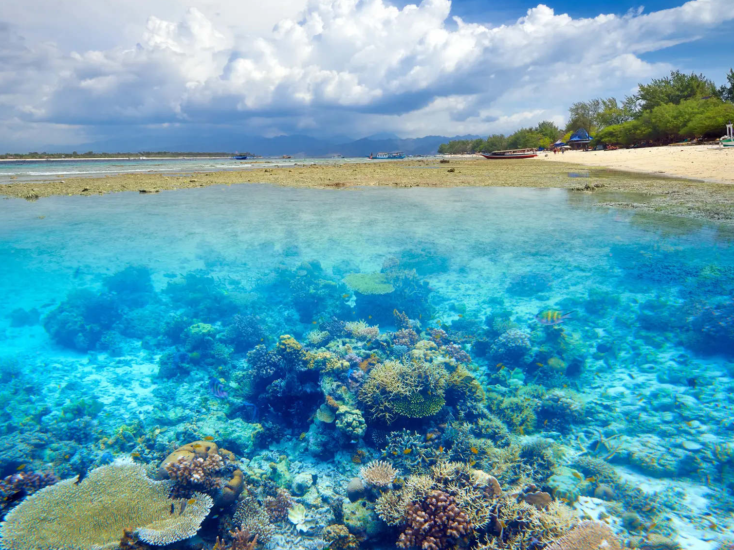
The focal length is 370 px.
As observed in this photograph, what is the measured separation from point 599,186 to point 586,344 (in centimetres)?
2235

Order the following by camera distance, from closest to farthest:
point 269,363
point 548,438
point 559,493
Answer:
point 559,493
point 548,438
point 269,363

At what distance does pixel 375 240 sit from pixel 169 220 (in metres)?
12.4

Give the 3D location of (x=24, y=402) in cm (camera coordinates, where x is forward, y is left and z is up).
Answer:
(735, 757, -282)

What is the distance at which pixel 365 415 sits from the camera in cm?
729

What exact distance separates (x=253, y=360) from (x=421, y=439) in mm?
4399

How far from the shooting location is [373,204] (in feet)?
85.4

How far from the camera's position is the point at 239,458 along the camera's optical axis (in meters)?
6.46

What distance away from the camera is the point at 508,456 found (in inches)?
260

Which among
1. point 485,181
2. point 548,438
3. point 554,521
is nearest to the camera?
point 554,521

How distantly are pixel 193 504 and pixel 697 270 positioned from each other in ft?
50.7

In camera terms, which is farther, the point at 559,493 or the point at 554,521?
the point at 559,493

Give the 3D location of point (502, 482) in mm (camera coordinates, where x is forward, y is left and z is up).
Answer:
(6015, -2094, -3309)

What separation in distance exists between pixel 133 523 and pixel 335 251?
12666 millimetres

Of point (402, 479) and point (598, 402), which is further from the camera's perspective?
point (598, 402)

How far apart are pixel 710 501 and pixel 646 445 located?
1198mm

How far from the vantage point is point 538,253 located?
15.9 m

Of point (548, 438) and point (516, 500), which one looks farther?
point (548, 438)

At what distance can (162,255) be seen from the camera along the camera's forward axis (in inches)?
612

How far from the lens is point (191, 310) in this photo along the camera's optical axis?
38.7 ft

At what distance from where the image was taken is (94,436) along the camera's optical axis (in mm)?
6573

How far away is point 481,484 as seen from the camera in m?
5.53

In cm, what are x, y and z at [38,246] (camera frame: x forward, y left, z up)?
(1530, 1467, 125)
